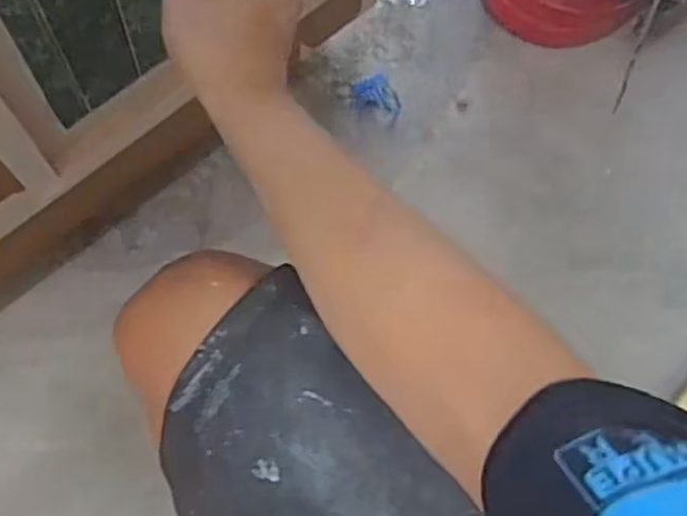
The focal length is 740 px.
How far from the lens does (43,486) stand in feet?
2.18

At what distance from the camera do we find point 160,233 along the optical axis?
719 mm

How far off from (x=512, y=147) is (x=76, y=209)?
0.44 m

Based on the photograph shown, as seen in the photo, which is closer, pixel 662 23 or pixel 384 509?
pixel 384 509

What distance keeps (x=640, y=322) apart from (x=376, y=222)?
1.519 feet

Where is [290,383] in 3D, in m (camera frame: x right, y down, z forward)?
(-0.029, 0.066, 0.386)

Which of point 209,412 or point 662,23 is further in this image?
point 662,23

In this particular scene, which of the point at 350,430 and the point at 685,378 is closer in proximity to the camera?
the point at 350,430

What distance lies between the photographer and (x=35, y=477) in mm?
664

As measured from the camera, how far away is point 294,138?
37.9cm

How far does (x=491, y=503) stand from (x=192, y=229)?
479 mm

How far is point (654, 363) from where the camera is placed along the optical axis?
2.401ft

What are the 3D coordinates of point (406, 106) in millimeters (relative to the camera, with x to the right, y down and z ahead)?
(62, -156, 787)

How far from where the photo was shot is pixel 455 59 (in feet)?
2.64

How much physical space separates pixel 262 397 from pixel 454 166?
46.1 cm

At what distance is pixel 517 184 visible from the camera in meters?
0.79

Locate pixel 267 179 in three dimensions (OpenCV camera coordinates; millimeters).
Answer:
(-40, -41, 385)

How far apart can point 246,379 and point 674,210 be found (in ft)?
1.79

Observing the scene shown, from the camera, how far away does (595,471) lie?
267 millimetres

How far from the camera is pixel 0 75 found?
1.432 ft

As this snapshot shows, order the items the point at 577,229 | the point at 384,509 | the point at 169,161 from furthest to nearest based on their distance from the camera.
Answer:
the point at 577,229
the point at 169,161
the point at 384,509

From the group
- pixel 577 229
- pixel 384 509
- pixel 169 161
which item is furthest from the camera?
pixel 577 229

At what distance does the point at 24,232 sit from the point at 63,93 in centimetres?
15.5
